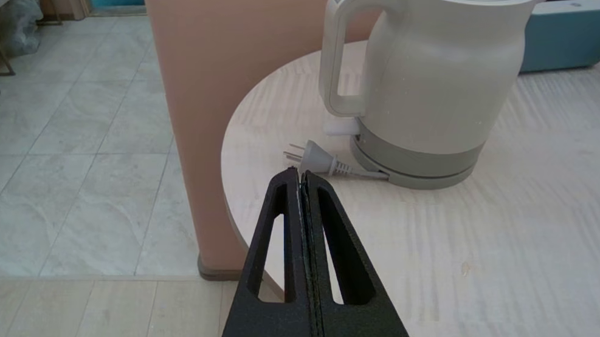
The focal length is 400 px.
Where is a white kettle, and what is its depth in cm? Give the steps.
Location: (443, 61)
Edge pixels: (319, 83), (512, 83)
Size in the image = 512 - 319 = 193 px
Actual size ≈ 17.4 cm
Depth = focal length * actual size / size in the image = 400 * 17.4 / 193 = 36.1 cm
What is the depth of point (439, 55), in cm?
33.4
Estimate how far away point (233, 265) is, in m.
1.21
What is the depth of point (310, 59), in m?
0.62
